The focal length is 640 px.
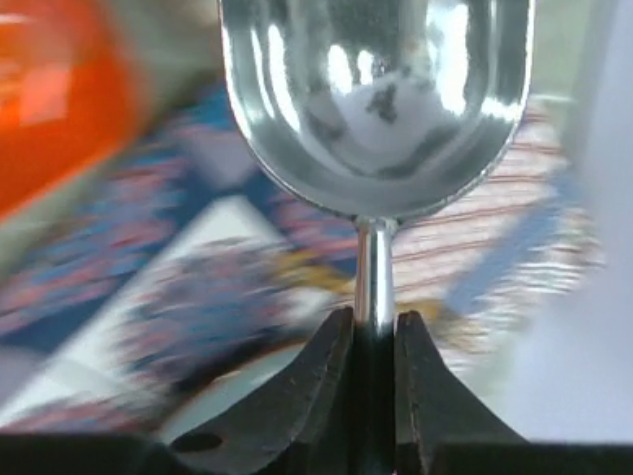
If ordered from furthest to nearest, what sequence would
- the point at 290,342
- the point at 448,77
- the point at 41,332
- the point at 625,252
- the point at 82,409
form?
the point at 625,252, the point at 290,342, the point at 82,409, the point at 41,332, the point at 448,77

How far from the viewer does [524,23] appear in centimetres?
11.9

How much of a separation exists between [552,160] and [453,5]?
36.6 centimetres

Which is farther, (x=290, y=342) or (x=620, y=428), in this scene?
(x=620, y=428)

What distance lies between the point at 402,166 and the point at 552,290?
48.5 cm

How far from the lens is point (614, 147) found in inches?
18.36

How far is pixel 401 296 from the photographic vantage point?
0.448 meters

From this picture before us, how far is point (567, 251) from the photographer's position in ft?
1.744

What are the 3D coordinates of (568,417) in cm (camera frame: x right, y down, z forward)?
(25.0, 17.9, 60.9)

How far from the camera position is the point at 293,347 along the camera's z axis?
383 millimetres

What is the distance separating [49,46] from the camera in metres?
0.228

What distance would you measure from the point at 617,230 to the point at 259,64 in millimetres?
451

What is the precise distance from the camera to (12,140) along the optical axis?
0.785 ft

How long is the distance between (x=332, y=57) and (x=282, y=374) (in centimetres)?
6.0

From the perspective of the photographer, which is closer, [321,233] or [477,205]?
[321,233]

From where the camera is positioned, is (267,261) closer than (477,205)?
Yes

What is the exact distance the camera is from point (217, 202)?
0.321m

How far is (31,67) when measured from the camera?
0.761ft

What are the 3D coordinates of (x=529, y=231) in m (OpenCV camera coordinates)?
(0.169, -0.005, 0.492)

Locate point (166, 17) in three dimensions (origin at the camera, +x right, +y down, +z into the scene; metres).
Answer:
(-0.059, -0.087, 0.262)

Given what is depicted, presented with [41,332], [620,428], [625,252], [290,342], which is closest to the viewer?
[41,332]

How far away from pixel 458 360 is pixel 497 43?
45.7 cm
